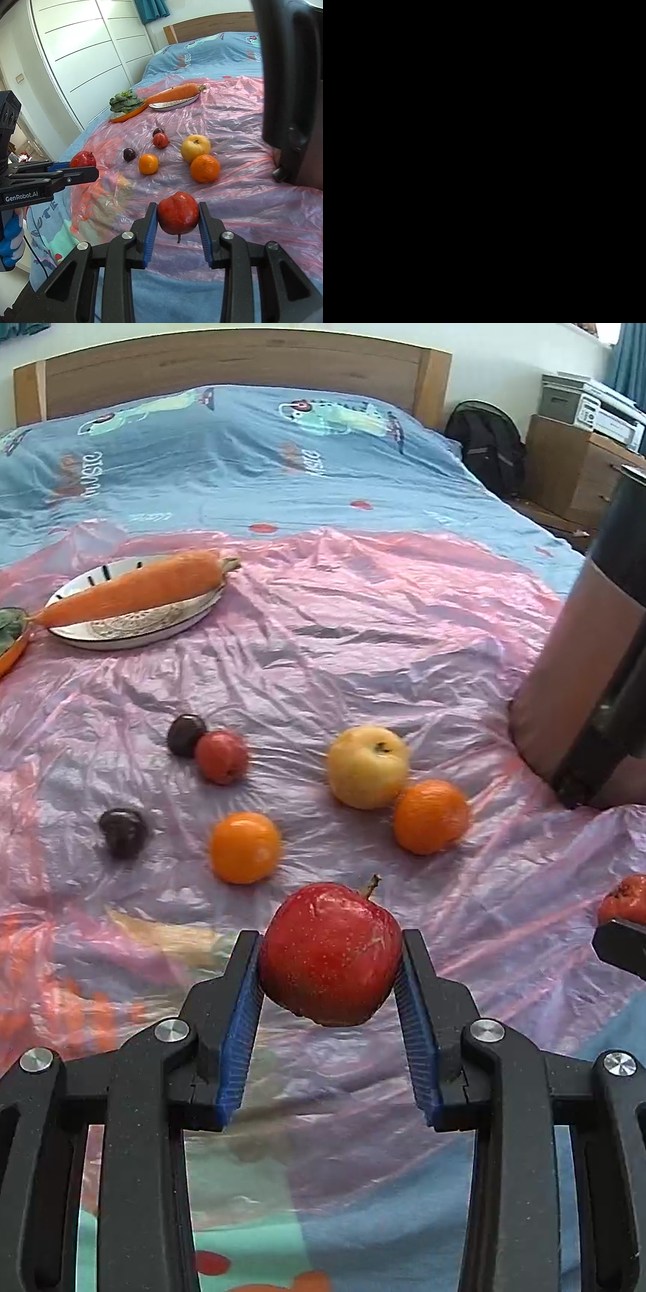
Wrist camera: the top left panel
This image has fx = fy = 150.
The width of the smaller red apple located at 178,213 is 3 centimeters.
